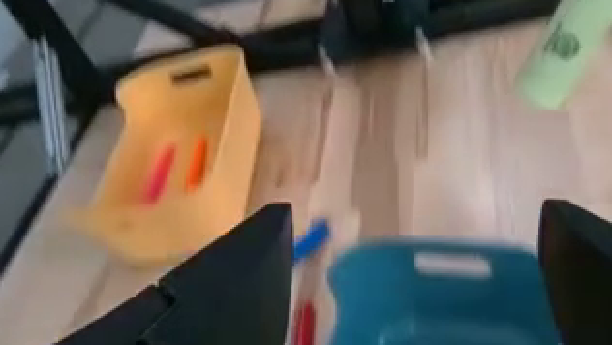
How far back from the lens is the surface at (x=297, y=276)? -> 506mm
How far are the surface at (x=297, y=276) and the surface at (x=281, y=237) from each other? -> 417mm
What is the distance between the camera and the surface at (x=384, y=231)? -> 504mm
Not the pixel distance, the real one: how far is the surface at (x=250, y=258) from the surface at (x=384, y=231)? -> 427mm
Depth to the surface at (x=444, y=78), please. -> 609mm
how far is it the surface at (x=51, y=332) to the surface at (x=16, y=10) -> 360mm
